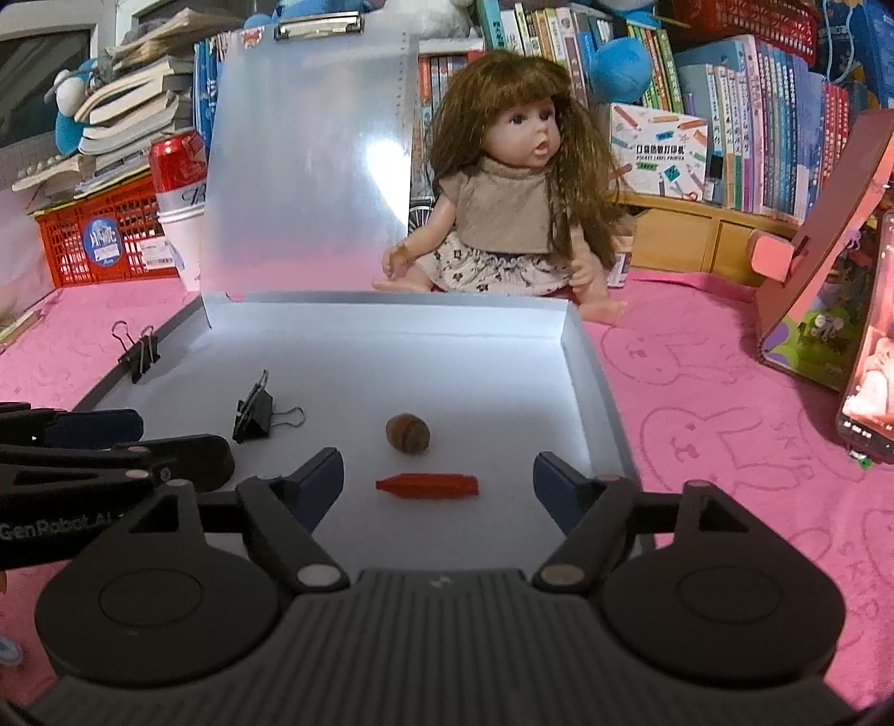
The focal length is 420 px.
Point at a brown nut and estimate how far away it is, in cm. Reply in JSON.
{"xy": [408, 433], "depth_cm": 19.9}
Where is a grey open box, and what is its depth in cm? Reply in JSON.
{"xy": [582, 358], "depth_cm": 23.9}
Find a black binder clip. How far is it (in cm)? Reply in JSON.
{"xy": [255, 410], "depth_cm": 21.1}
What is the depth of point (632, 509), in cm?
7.8
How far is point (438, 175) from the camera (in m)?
0.356
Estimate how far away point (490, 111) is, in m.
0.280
